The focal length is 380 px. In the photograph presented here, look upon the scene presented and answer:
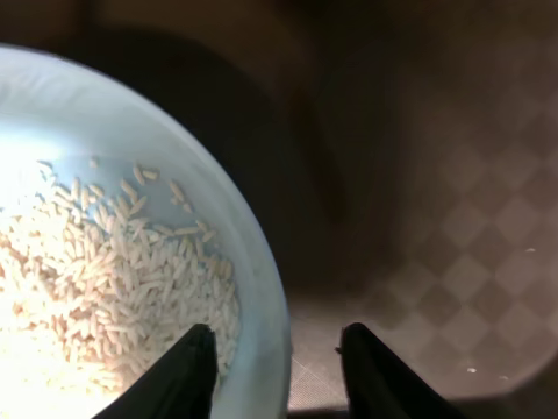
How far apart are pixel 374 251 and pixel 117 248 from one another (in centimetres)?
7.8

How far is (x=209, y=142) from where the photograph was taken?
117mm

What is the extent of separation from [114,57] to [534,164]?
13.5cm

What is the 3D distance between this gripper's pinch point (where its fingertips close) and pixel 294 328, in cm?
2.8

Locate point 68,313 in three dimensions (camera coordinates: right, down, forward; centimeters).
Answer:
(-5.9, 2.9, 10.3)

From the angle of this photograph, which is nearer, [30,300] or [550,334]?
[30,300]

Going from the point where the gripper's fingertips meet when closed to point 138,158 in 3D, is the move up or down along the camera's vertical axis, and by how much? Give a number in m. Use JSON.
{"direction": "up", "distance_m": 0.049}

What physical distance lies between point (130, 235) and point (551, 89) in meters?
0.14

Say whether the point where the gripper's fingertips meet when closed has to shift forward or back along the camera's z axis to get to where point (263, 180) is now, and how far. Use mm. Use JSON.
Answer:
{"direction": "forward", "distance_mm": 23}

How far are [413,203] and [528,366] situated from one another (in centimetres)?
6.8

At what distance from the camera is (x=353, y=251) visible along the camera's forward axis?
0.395 feet

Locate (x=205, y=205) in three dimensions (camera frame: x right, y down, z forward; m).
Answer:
(-0.021, -0.001, 0.109)

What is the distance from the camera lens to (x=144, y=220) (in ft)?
0.36

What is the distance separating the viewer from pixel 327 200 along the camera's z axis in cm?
11.9

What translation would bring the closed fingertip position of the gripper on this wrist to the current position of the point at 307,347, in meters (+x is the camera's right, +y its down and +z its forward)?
(0.011, 0.011, 0.028)

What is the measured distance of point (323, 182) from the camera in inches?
4.67

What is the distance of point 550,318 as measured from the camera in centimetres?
12.4

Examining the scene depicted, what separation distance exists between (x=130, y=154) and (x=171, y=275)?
0.04m

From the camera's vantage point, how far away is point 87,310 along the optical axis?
0.342 ft

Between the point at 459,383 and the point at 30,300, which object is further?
the point at 459,383

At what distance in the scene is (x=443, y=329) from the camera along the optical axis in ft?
0.40

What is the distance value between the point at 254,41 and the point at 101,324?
9.4 centimetres

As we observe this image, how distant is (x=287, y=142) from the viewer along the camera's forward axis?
0.12 m

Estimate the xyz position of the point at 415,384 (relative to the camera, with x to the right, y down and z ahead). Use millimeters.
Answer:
(23, 29, 63)
